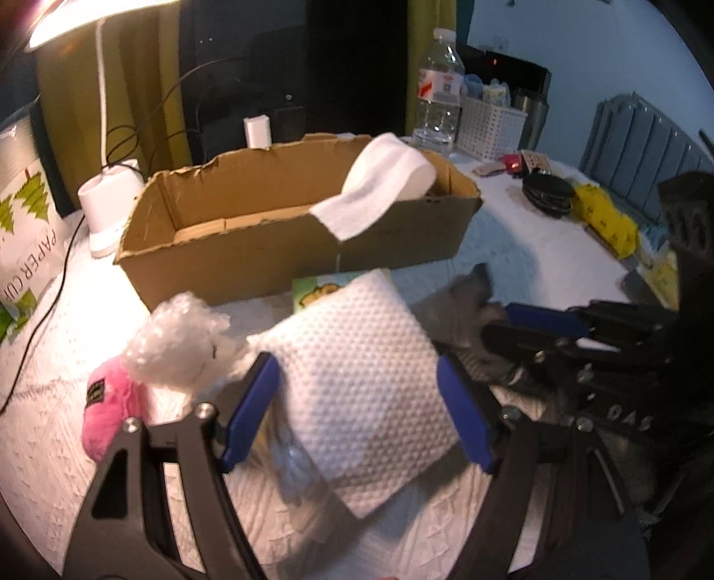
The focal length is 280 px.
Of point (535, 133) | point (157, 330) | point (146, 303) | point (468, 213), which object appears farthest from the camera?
point (535, 133)

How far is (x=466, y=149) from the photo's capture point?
17.50 inches

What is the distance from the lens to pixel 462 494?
0.340ft

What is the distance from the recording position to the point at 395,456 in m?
0.105

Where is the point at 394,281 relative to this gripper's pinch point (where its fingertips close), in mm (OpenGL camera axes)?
(31, 41, -77)

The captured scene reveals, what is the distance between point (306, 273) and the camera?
0.602ft

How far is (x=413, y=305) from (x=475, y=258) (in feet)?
0.296

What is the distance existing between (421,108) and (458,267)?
27.0 centimetres

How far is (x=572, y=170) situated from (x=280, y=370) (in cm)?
58.0

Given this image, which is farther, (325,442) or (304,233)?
(304,233)

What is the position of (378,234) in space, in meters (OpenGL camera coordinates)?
(0.016, 0.036, -0.174)

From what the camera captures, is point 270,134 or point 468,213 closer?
point 468,213

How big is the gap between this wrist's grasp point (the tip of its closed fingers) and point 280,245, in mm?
77

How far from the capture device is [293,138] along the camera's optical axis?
317 millimetres

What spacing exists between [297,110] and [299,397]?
1.103 ft

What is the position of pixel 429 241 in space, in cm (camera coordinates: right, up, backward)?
(5.7, 3.6, -19.9)

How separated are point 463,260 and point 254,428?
211 mm

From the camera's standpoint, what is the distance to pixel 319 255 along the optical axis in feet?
0.569

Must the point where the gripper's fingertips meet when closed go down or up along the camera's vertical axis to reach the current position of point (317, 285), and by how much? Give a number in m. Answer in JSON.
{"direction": "up", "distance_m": 0.037}

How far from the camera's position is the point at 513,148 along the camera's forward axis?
0.412 m

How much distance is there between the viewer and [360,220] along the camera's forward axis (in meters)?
0.132

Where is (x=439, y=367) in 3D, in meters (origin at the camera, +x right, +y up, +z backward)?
(0.038, -0.035, -0.113)

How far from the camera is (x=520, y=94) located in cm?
37.6

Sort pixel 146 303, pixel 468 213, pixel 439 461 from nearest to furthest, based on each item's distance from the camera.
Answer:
pixel 439 461
pixel 146 303
pixel 468 213

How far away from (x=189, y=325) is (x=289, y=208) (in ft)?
0.642

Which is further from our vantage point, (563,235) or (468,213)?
(563,235)

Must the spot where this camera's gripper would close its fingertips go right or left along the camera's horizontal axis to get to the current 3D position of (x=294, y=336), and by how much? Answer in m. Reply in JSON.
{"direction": "left", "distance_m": 0.027}
